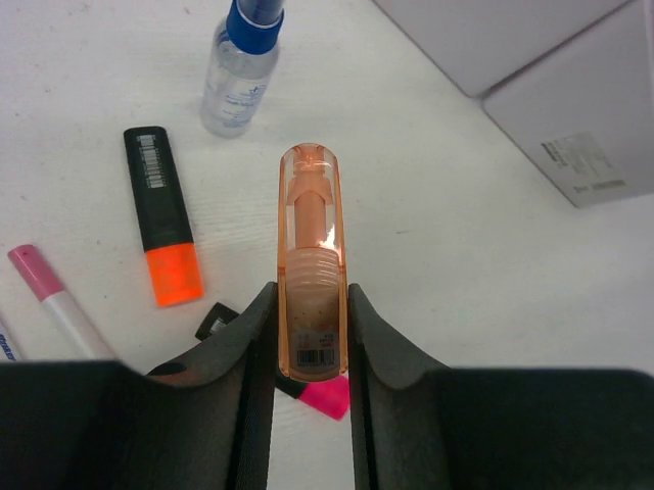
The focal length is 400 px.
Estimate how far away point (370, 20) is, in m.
0.32
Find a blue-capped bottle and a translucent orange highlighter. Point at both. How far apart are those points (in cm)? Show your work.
Blue-capped bottle: at (242, 66), depth: about 18.2 cm
Translucent orange highlighter: at (312, 255), depth: about 13.6 cm
Gap across the image: about 9.3 cm
Depth gap = 18.2 - 13.6 = 4.6 cm
Straight-line distance = sqrt(gap across the image^2 + depth gap^2) = sqrt(9.3^2 + 4.6^2) = 10.4 cm
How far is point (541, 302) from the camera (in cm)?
34.0
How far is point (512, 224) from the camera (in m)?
0.34
